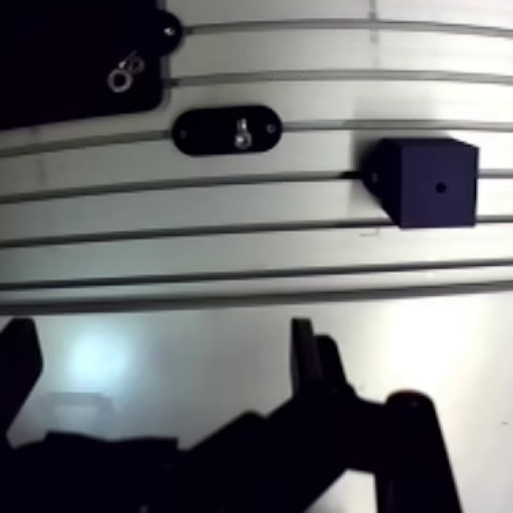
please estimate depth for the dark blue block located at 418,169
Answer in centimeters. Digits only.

43.6

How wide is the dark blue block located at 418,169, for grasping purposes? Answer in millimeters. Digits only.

78

